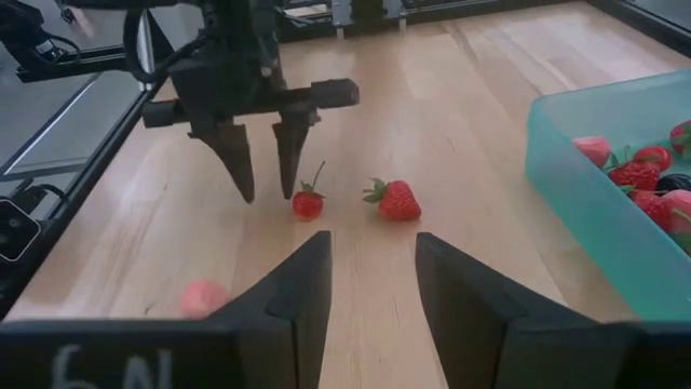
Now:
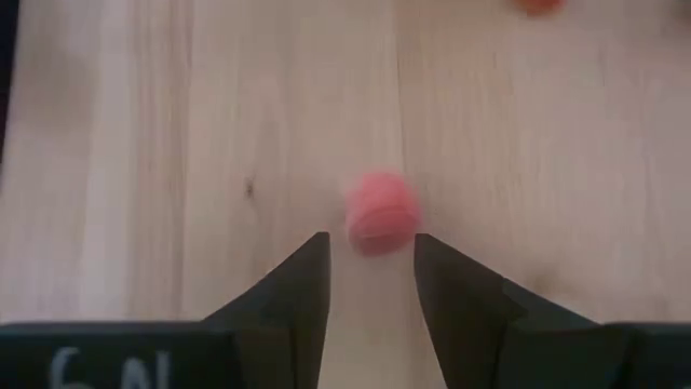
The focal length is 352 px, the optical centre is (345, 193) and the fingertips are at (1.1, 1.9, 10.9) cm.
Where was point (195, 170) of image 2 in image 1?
[120, 304]
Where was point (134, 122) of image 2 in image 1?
[98, 281]
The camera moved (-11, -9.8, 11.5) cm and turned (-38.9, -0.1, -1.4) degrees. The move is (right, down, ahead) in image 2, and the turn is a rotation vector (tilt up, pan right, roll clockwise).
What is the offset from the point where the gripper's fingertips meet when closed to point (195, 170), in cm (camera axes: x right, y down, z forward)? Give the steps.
Match in image 1: (120, 304)
Lens distortion: small
With the camera's turn undone = (120, 304) rotated by (38.9, 0.1, 1.4) degrees = (115, 49)
Shift in y = 49 - 170 = -121 px
Pixels from centre = 49 - 193 = -144 px
Depth = (focal length · move down - pixels from centre · move ahead) / shift = (352 · (-9.8) - (-144) · 11.5) / (-121) = (-3449.6 - (-1656)) / (-121) = -1793.6 / (-121) = 14.8 cm
Right of the camera = (x - centre x) · depth / focal length = (195 - 345) · 14.8 / 352 = -6.3 cm
Down from the camera = (y - centre y) · depth / focal length = (170 - 193) · 14.8 / 352 = -1.0 cm
Offset = (right, down, depth) - fingertips = (-6.3, -1.0, 14.8) - (1.1, 1.9, 10.9) = (-7.4, -2.9, 3.9) cm
If I closed now, would that point be between the fingertips? no
